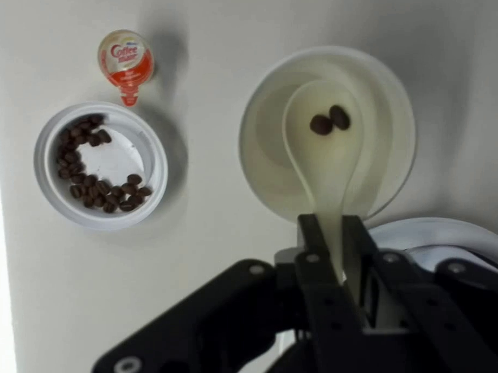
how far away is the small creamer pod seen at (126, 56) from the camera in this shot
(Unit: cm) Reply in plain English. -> The z-distance from the camera to the small creamer pod seen at (126, 56) is 25.6 centimetres.
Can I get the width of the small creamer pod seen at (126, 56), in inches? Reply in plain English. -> The physical width of the small creamer pod seen at (126, 56) comes out to 1.3 inches.
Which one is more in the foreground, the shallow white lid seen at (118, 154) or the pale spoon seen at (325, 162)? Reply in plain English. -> Measured from the camera, the closer of the shallow white lid seen at (118, 154) and the pale spoon seen at (325, 162) is the pale spoon.
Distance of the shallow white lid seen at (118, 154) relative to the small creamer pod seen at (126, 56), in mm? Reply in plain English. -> Measured point to point, the small creamer pod seen at (126, 56) and the shallow white lid seen at (118, 154) are 75 millimetres apart.
